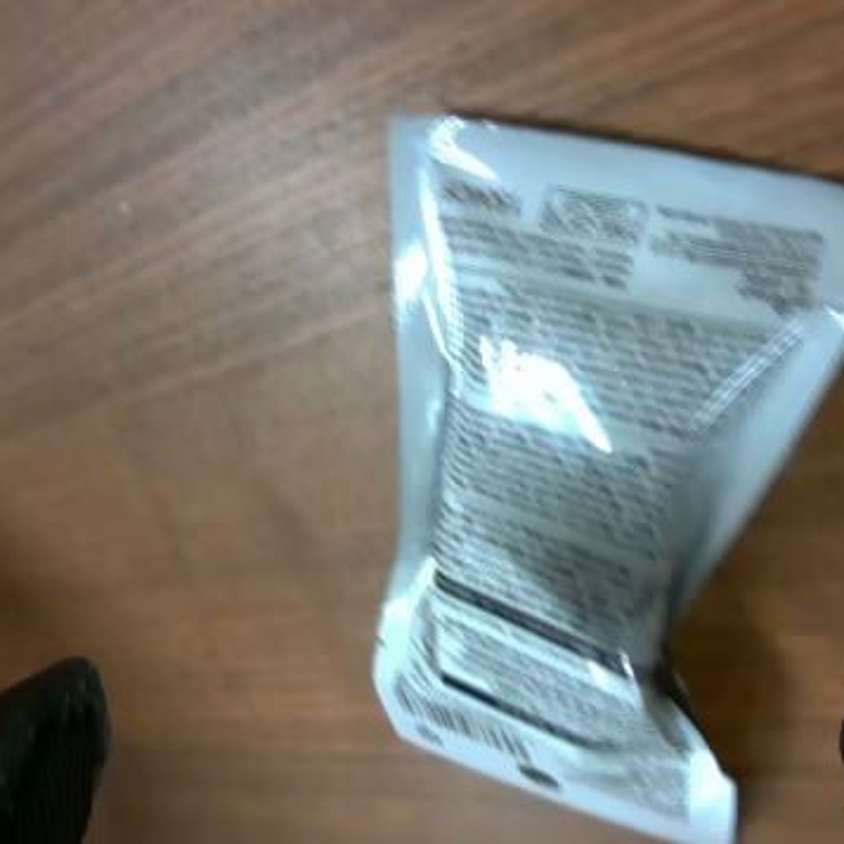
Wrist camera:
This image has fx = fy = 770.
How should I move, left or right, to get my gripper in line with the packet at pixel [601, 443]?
Right
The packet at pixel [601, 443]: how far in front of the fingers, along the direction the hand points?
About 0.040 m
